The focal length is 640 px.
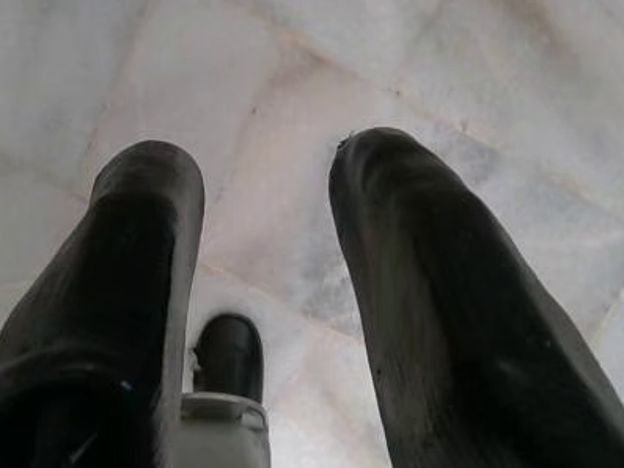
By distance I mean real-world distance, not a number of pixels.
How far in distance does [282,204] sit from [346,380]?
0.193 meters

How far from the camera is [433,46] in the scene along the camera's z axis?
2.173 feet

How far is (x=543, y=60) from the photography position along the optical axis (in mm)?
677

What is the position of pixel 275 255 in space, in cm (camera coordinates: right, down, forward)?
(-3.8, 2.2, 64.7)

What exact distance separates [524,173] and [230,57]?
0.329m

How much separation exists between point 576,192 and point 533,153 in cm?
6.1

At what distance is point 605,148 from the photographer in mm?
688

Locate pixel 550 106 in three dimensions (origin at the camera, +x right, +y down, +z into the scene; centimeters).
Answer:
(24.7, -13.4, 67.9)

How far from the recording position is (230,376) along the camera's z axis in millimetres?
611

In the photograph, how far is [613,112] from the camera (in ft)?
2.258

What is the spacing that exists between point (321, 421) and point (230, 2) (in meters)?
0.443

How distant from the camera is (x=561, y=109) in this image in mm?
681

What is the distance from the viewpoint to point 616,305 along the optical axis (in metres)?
0.694

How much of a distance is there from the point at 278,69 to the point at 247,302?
0.242 meters

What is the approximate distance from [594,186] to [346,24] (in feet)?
1.018

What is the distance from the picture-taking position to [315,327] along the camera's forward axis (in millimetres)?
652

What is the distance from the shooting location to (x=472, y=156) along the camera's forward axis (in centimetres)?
67.0

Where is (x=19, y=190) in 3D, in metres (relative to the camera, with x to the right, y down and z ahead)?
(-0.302, -0.045, 0.622)
